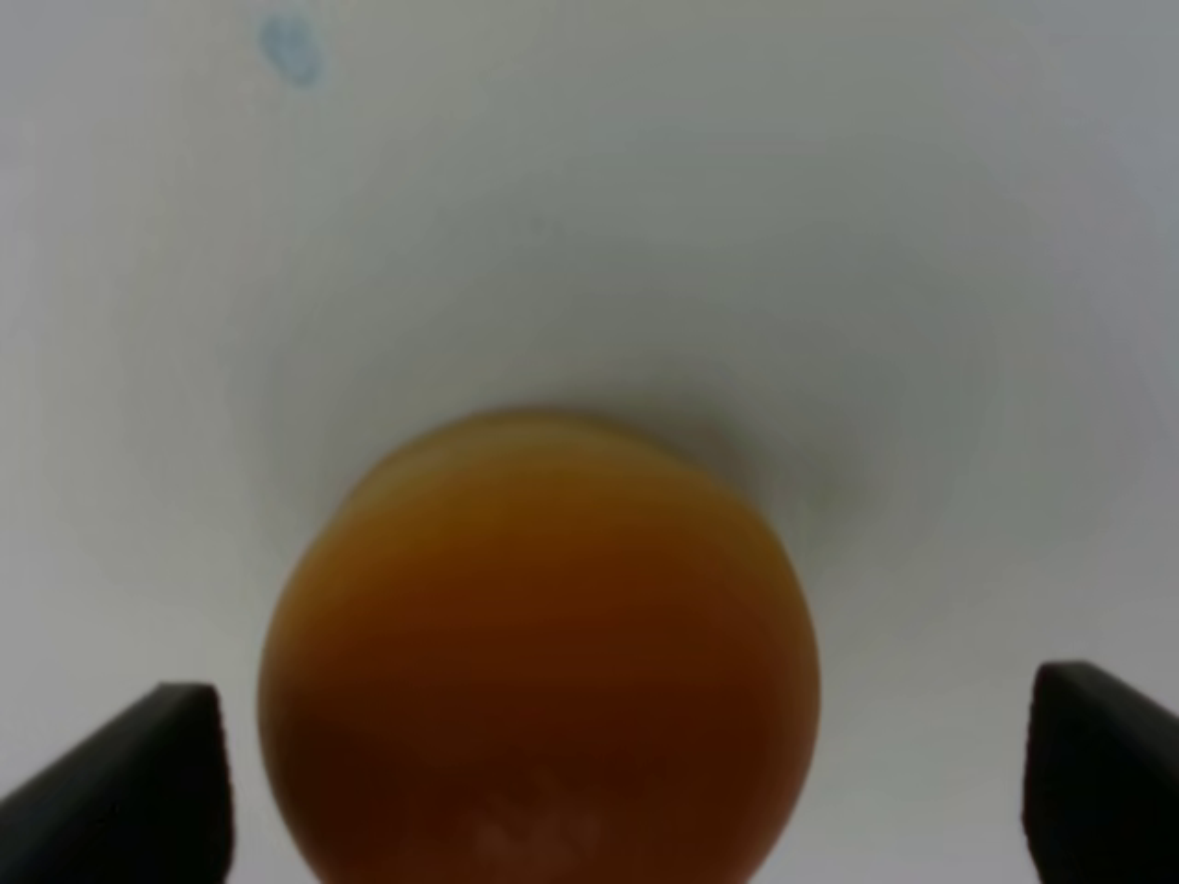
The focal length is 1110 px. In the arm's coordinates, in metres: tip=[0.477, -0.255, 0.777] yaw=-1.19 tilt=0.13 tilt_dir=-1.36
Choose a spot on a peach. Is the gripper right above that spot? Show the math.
Peach: pixel (538, 645)
Going straight down, the gripper lands at: (631, 729)
Error right in the image ≈ -0.010 m
Error up in the image ≈ 0.008 m
Image right, in the arm's axes = (cos(yaw), sin(yaw)) = (cos(-1.19), sin(-1.19)) = (0.372, -0.928)
Image up, in the arm's axes = (-sin(yaw), cos(yaw)) = (0.928, 0.372)
Move = error right * image right + error up * image up = -0.010 * (0.372, -0.928) + 0.008 * (0.928, 0.372) = (0.004, 0.012) m
Goal = tip + move = (0.477, -0.255) + (0.004, 0.012) = (0.481, -0.243) m
Distance to move = sqrt(0.004^2 + 0.012^2) = 0.013 m
Lined up (within 0.02 m)? 0.013 < 0.02, so yes
